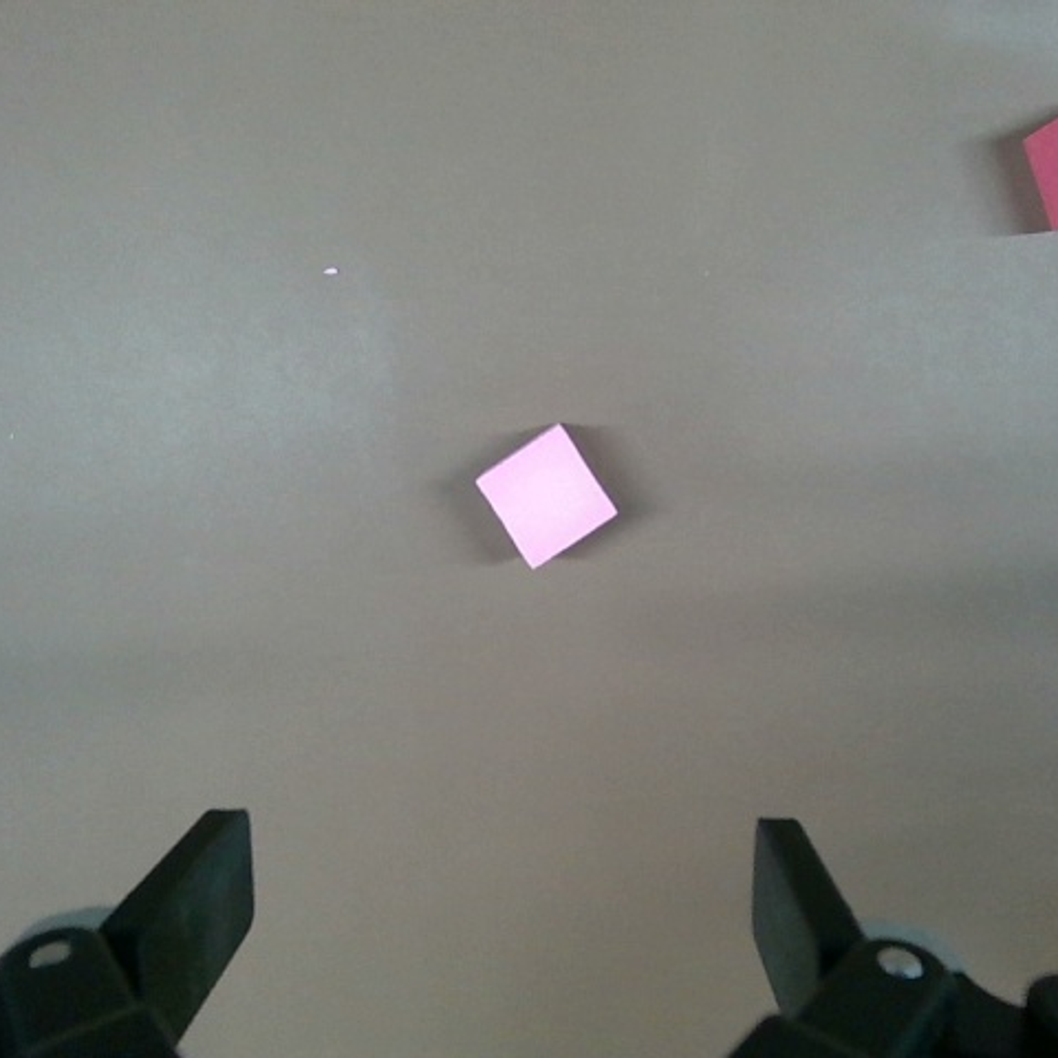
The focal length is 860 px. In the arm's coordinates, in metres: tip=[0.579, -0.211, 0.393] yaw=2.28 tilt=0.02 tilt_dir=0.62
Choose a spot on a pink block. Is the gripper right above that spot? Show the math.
Pink block: at (547, 494)
Spot straight below the gripper: (543, 568)
Error right in the picture ≈ 0.005 m
Error up in the picture ≈ 0.051 m
Picture right, in the arm's axes = (cos(yaw), sin(yaw)) = (cos(2.28), sin(2.28)) = (-0.651, 0.759)
Picture up, in the arm's axes = (-sin(yaw), cos(yaw)) = (-0.759, -0.651)
Move = error right × picture right + error up × picture up = 0.005 × (-0.651, 0.759) + 0.051 × (-0.759, -0.651) = (-0.042, -0.029) m
Target = tip + move = (0.579, -0.211) + (-0.042, -0.029) = (0.537, -0.240) m
Length of the move = √((-0.042)² + (-0.029)²) = 0.051 m
Lined up (within 0.02 m)? 0.051 ≥ 0.02, so no
